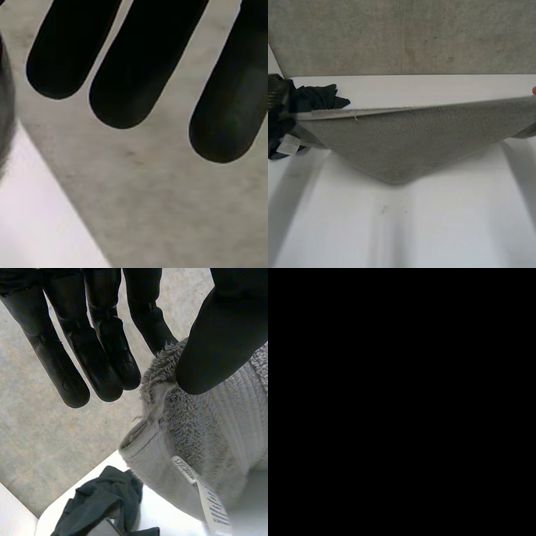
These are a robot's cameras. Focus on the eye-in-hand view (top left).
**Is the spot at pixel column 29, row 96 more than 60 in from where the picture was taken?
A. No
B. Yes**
A. No

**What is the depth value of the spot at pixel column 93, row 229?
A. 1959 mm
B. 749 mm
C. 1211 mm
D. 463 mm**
B. 749 mm

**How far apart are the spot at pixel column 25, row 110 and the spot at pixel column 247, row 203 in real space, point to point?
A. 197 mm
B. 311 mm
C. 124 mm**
B. 311 mm

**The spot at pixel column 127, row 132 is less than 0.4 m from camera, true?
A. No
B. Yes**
A. No

